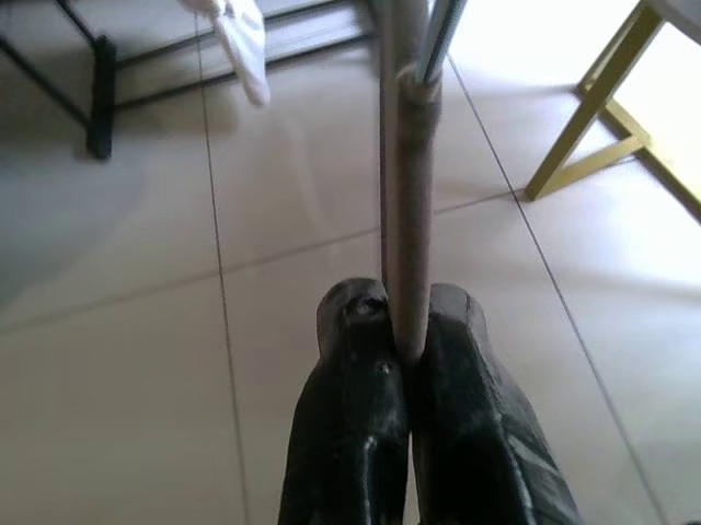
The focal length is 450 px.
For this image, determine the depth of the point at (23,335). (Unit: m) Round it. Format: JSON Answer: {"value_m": 0.82}
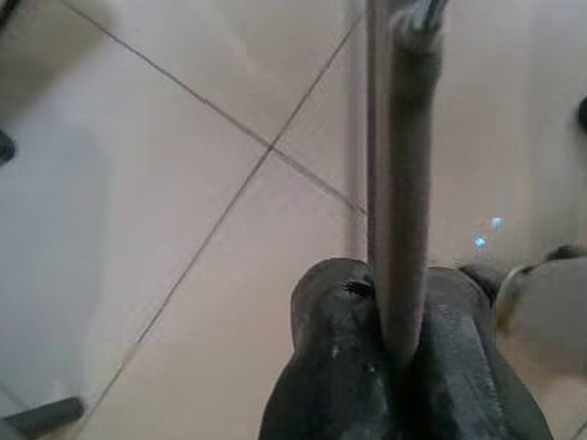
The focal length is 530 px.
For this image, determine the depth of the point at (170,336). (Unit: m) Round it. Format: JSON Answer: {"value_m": 0.74}
